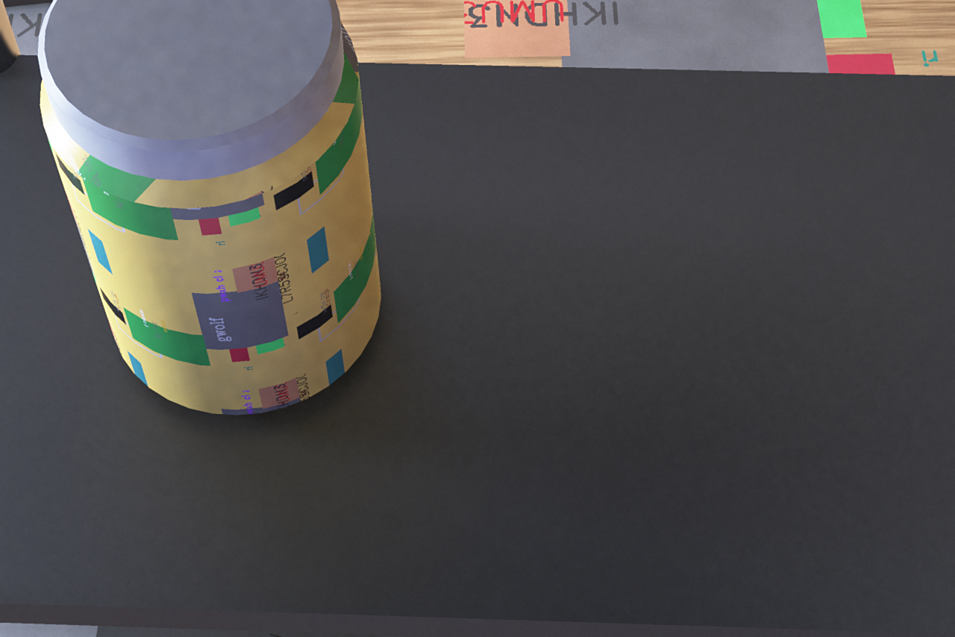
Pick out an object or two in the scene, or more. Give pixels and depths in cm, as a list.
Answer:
- jar (218, 190): 44.0 cm

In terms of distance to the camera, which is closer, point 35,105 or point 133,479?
point 133,479

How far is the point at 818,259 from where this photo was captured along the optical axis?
0.560 metres

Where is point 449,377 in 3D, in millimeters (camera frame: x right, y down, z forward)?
(-8, 18, 537)

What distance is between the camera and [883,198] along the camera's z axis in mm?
573

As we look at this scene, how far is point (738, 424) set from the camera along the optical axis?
527mm

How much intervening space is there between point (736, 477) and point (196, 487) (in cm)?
15.6

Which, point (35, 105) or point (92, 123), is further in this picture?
point (35, 105)

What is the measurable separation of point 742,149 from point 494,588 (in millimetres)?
177

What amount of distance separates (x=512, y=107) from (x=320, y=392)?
12.6 centimetres

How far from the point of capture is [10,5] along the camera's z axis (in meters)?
1.013

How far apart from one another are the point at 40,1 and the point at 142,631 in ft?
1.320

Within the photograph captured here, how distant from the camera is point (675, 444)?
0.523 meters

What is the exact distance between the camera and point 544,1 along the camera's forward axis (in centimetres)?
101.3

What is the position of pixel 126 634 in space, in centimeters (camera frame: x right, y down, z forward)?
(-15.5, 13.9, 78.8)

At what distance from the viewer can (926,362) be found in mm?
538

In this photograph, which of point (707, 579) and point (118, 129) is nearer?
point (118, 129)

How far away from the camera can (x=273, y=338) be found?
49.5cm
